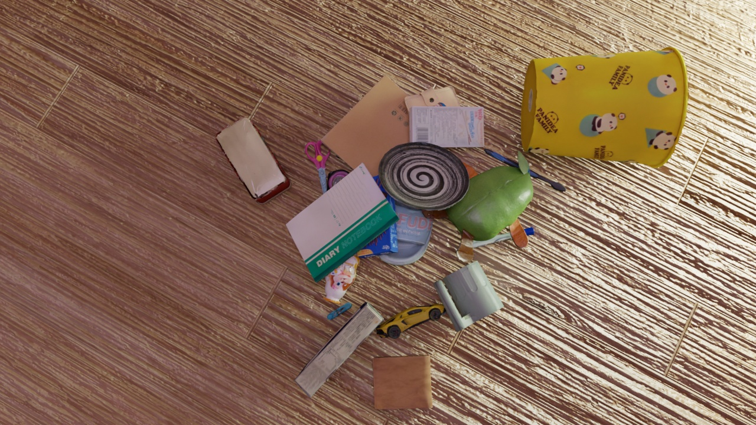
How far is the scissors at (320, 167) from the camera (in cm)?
114.4
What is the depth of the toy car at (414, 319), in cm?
106.3
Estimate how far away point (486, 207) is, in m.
1.04
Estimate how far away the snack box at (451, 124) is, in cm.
112.9
